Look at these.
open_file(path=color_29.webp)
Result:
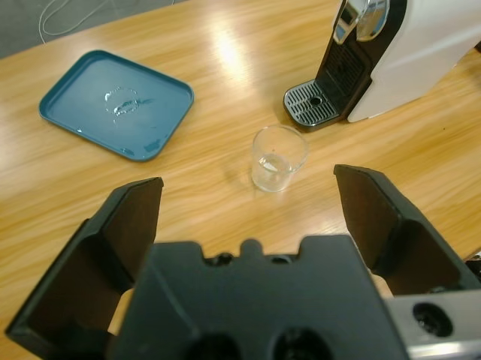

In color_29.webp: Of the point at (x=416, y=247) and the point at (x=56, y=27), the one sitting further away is the point at (x=56, y=27).
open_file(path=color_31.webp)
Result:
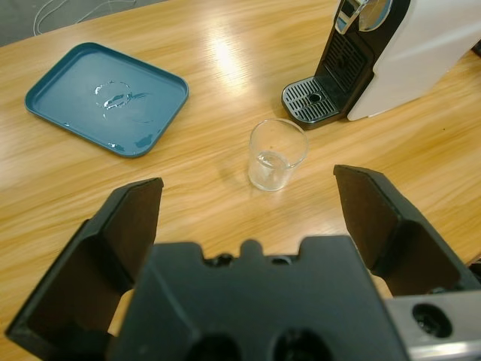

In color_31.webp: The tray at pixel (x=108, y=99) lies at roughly 37.2 centimetres from the camera.
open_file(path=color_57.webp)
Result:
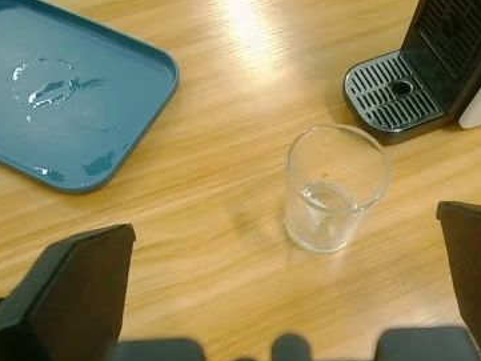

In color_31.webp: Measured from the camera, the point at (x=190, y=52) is 42.2 centimetres away.
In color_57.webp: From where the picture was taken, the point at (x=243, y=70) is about 42.8 centimetres away.
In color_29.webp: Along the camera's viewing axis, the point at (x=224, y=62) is 43.3 centimetres out.
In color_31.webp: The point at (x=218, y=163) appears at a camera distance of 34.7 centimetres.
